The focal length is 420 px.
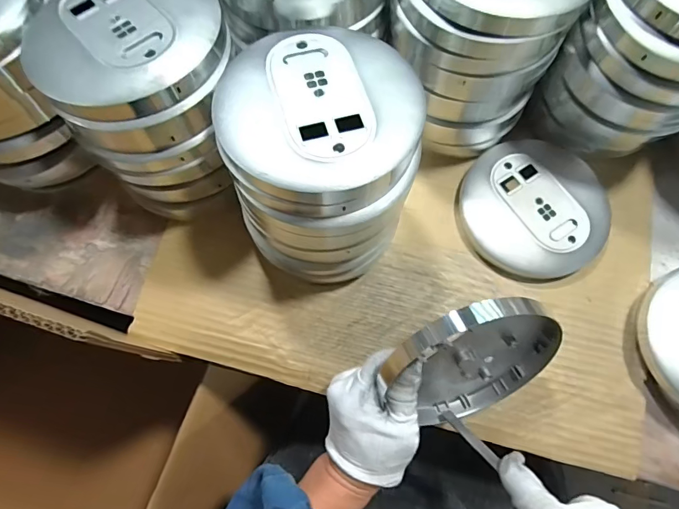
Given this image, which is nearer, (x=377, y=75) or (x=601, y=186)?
(x=377, y=75)

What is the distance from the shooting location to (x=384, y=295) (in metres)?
0.387

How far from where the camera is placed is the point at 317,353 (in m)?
0.375

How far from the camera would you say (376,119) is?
0.852 ft

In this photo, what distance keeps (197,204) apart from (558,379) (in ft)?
1.185

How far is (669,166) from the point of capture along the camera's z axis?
42.0 centimetres

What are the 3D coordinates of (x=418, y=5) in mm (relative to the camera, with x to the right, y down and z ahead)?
(57, -179, 305)

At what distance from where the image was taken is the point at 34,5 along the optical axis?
1.012 ft

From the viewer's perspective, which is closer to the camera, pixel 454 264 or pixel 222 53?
pixel 222 53

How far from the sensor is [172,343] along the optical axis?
0.374 m

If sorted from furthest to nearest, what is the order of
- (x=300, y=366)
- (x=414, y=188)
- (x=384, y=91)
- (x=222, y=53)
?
(x=414, y=188) → (x=300, y=366) → (x=222, y=53) → (x=384, y=91)

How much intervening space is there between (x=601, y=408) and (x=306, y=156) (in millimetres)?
325

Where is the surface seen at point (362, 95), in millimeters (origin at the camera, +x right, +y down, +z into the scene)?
(14, -100, 267)

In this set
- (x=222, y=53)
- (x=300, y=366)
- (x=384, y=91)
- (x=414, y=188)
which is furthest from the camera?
(x=414, y=188)

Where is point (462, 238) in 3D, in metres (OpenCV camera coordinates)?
(0.116, -0.015, 0.400)

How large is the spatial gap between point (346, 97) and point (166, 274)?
23.4 centimetres

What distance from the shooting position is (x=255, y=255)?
1.295ft

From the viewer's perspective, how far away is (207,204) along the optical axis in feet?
1.326

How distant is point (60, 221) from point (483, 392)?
1.392 ft

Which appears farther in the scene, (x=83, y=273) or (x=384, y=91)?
(x=83, y=273)

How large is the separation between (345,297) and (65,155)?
10.89 inches

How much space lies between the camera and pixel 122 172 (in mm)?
359

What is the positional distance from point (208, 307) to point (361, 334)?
14.0 centimetres
